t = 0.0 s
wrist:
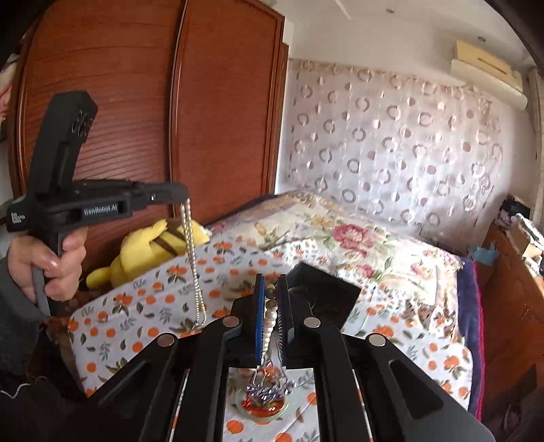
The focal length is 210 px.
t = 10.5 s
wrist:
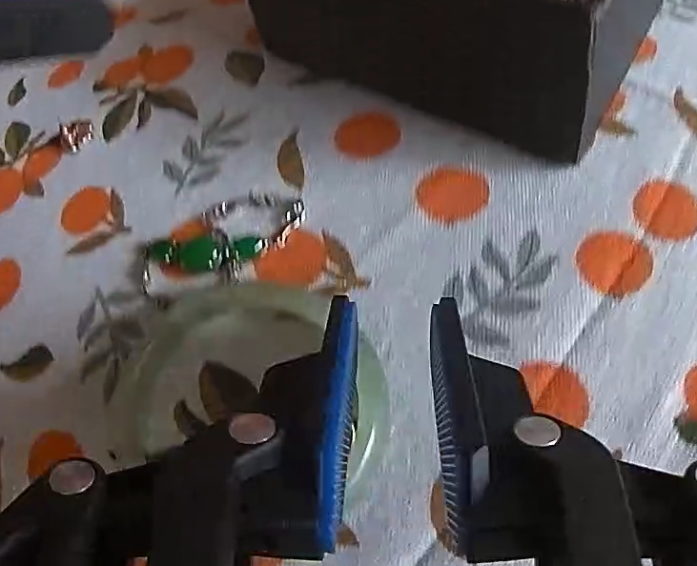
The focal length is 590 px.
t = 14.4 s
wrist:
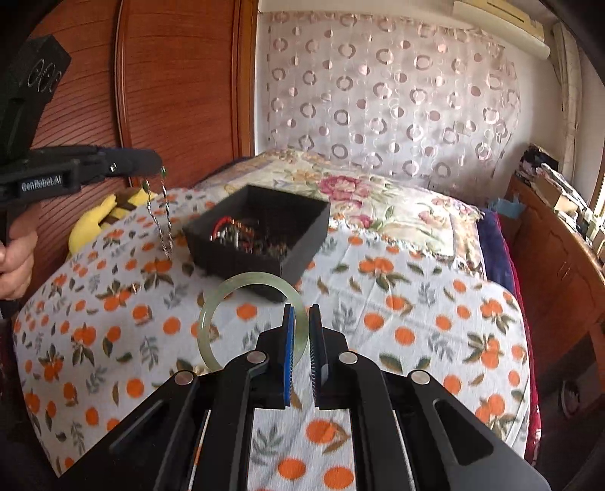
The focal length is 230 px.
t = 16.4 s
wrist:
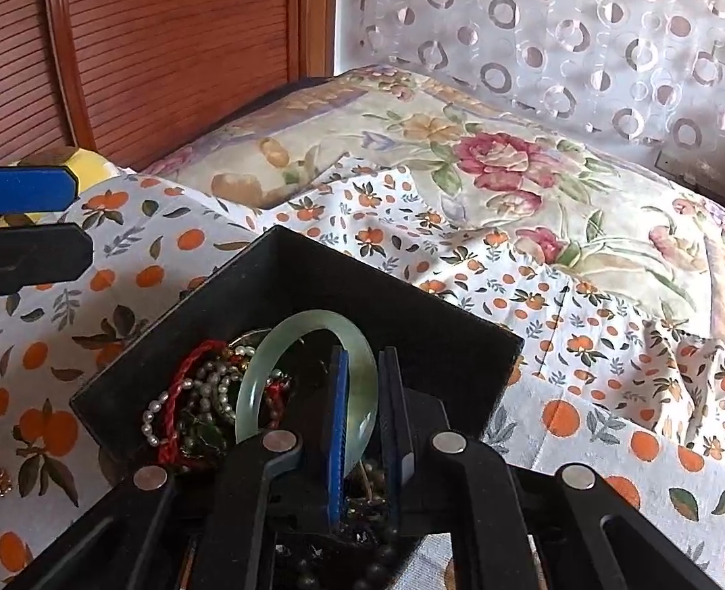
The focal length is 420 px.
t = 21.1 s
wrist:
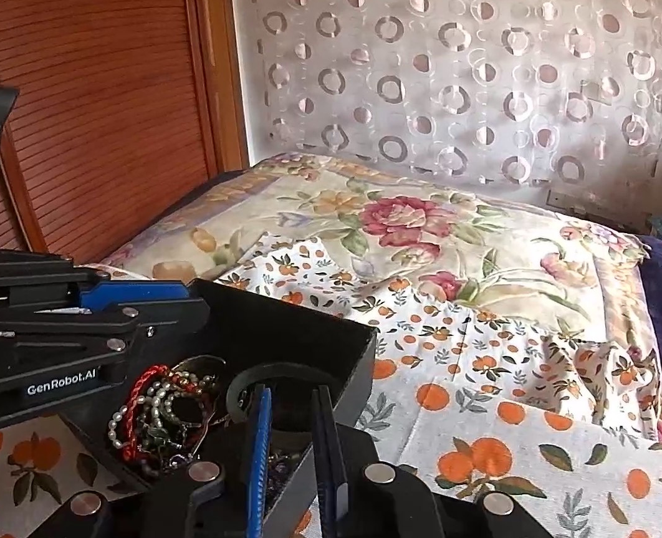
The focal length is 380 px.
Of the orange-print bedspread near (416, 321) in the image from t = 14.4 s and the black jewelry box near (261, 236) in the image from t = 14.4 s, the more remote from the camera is the black jewelry box.
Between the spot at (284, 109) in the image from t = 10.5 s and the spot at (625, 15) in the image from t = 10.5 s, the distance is 12 cm.
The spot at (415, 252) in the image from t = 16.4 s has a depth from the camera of 64 cm.
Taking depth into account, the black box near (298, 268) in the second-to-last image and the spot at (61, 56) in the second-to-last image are 77 cm apart.
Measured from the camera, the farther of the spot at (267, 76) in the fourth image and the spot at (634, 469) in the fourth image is the spot at (267, 76) in the fourth image.
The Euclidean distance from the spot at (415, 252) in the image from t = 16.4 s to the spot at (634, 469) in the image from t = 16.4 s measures 51 cm.
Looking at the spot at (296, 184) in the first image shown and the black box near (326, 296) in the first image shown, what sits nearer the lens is the black box near (326, 296) in the first image shown.
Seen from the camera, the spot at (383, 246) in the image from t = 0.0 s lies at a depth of 107 cm.
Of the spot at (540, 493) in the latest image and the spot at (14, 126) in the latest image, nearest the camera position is the spot at (540, 493) in the latest image.
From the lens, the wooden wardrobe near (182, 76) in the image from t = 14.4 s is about 71 cm away.
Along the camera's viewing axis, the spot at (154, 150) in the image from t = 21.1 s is 103 cm out.
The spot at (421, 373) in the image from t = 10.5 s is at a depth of 14 cm.
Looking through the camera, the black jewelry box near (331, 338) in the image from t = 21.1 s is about 21 cm away.
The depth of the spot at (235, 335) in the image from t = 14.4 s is 20 cm.
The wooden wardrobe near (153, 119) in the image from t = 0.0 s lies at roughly 70 cm from the camera.
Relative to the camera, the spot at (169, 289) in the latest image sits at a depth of 19 cm.
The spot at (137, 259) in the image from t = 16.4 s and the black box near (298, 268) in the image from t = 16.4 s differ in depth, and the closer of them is the black box near (298, 268) in the image from t = 16.4 s.
